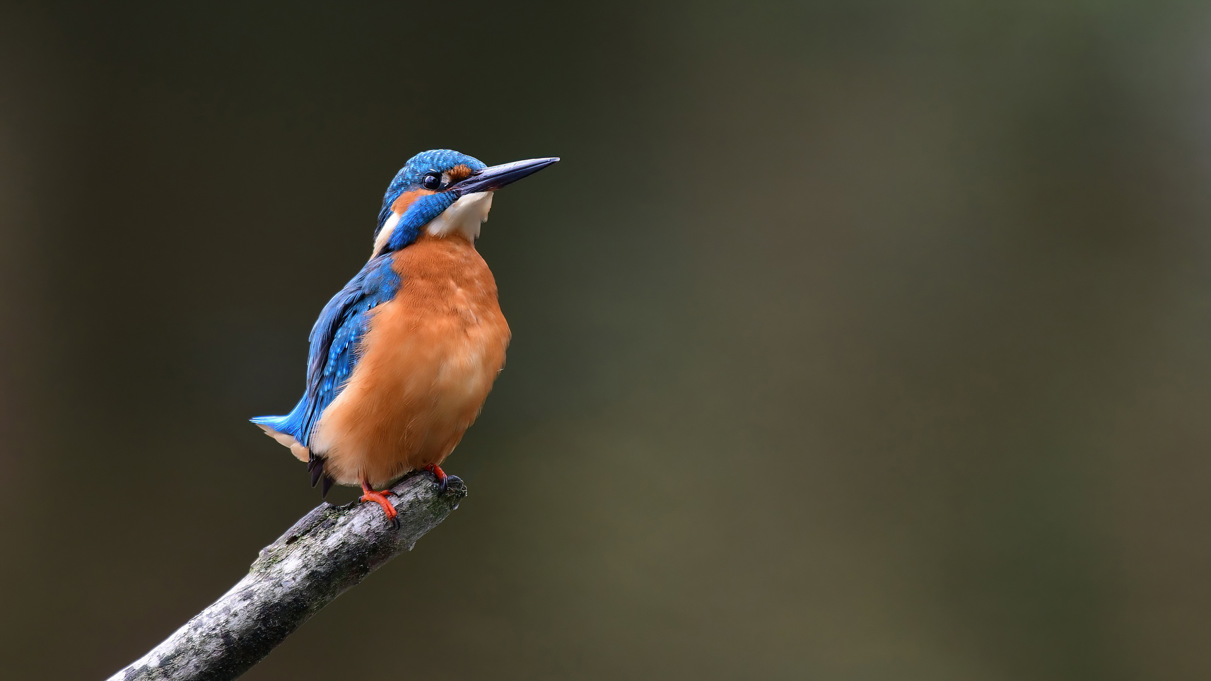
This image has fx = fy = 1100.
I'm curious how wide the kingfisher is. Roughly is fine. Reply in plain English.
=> The kingfisher measures 6 cm across.
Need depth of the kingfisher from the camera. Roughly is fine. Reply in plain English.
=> In camera coordinates, the kingfisher has a depth of 35 cm.
